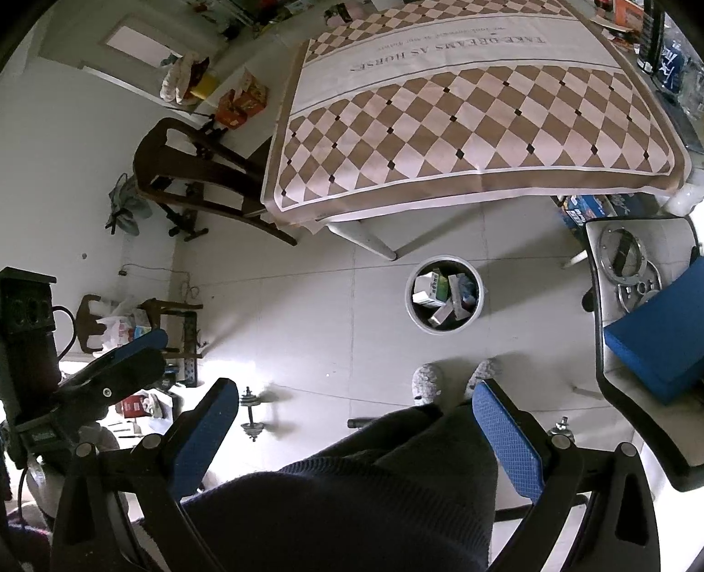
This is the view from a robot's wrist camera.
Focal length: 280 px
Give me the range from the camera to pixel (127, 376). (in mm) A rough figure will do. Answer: ~109 mm
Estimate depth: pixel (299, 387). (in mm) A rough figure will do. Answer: ~1402 mm
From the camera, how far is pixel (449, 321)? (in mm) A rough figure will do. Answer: ~886 mm
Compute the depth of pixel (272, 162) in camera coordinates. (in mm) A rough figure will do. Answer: ~629 mm
